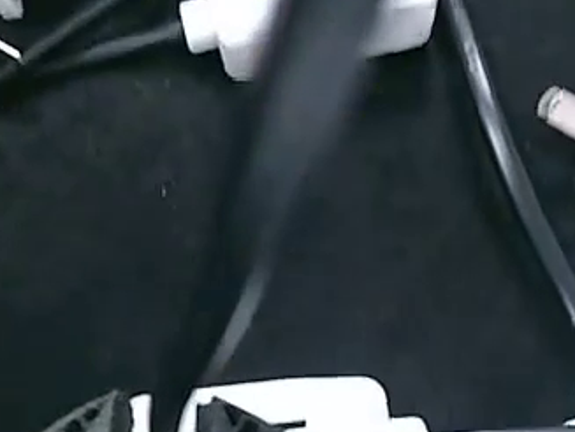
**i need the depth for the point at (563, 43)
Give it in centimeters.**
20.0 cm.

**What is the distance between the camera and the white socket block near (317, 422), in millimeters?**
141 mm.

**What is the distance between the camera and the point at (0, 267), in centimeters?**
17.6 cm.

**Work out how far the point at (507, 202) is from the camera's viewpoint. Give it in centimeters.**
18.7 cm.

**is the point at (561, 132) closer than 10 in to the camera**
Yes.

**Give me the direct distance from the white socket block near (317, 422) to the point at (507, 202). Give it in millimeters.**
75 mm.

